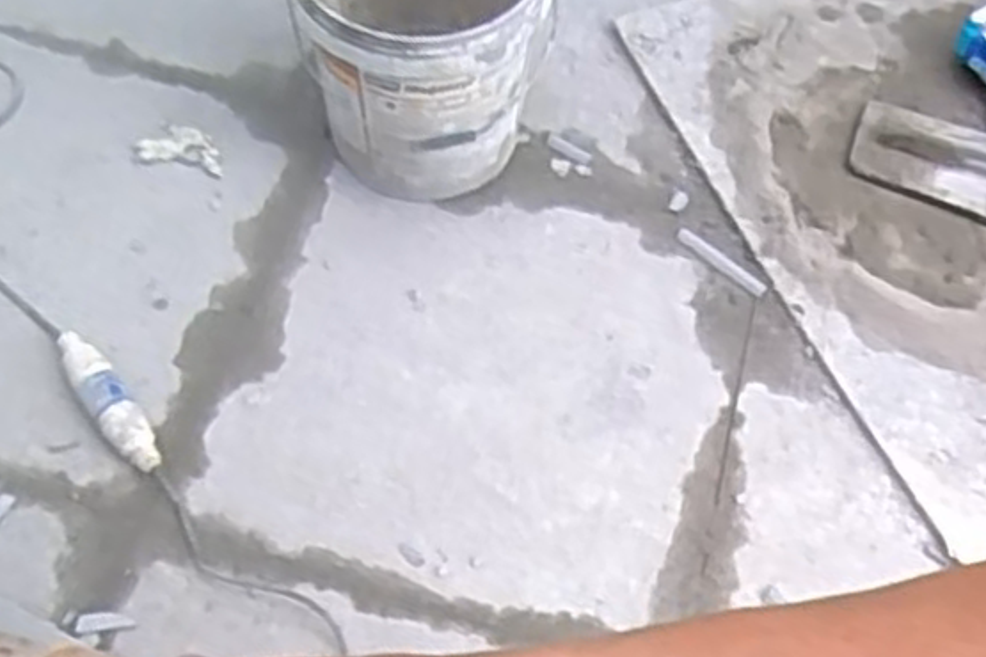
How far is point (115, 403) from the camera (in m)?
1.274
